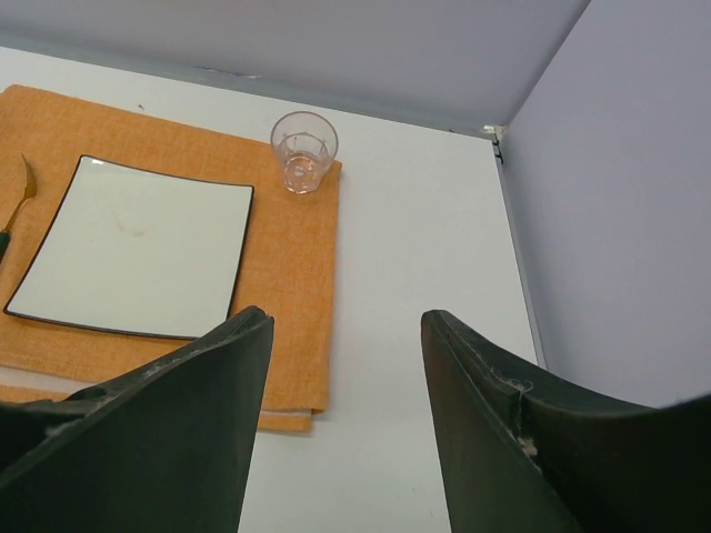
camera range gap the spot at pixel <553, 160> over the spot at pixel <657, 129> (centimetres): 18
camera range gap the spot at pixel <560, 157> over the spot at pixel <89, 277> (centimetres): 16
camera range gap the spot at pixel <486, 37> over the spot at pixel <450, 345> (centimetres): 54
